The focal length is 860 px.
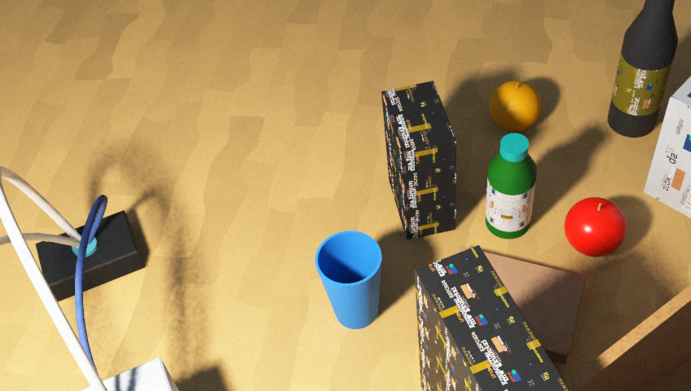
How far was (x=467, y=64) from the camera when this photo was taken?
1.195m

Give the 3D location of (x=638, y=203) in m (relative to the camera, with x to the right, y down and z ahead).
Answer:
(0.349, 0.009, 1.019)

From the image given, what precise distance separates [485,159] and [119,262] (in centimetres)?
46.6

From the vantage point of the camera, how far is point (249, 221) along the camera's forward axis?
1.057 meters

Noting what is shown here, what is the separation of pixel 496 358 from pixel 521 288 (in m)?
0.279

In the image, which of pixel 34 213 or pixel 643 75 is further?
pixel 34 213

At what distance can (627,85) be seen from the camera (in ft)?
3.366

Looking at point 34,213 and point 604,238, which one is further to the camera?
point 34,213

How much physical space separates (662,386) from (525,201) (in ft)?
0.783

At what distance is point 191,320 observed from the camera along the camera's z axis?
3.199 feet

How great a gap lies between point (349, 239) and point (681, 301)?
1.102 ft

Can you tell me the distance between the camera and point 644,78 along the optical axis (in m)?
1.005

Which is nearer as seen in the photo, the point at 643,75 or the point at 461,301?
the point at 461,301

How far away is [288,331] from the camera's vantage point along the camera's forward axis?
37.58 inches

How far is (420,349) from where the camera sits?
2.727ft

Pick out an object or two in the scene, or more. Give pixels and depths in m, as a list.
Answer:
- box (420,159): 0.909 m

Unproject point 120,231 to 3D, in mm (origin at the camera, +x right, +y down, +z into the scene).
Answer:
(-269, 43, 1020)

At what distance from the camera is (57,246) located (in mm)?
1016
